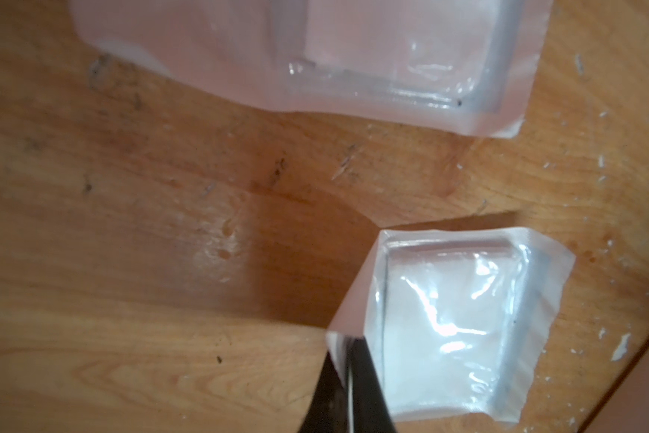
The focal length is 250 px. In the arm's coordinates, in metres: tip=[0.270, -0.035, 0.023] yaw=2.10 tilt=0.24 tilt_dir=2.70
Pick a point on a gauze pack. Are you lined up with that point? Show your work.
Gauze pack: at (454, 330)
Spot straight below the gripper: (346, 326)
Gap right in the picture ~ 0.046 m
Gap up in the picture ~ -0.005 m
Picture right, in the arm's axes = (cos(yaw), sin(yaw)) = (cos(2.10), sin(2.10)) = (-0.505, 0.863)
Picture up, in the arm's axes = (-sin(yaw), cos(yaw)) = (-0.863, -0.505)
Move = gap right * picture right + gap up * picture up = 0.046 * (-0.505, 0.863) + (-0.005) * (-0.863, -0.505) = (-0.019, 0.042) m
Target = tip + move = (0.270, -0.035) + (-0.019, 0.042) = (0.251, 0.007) m
Distance to move = sqrt((-0.019)**2 + 0.042**2) = 0.046 m
Lined up (within 0.02 m)? 0.046 >= 0.02, so no
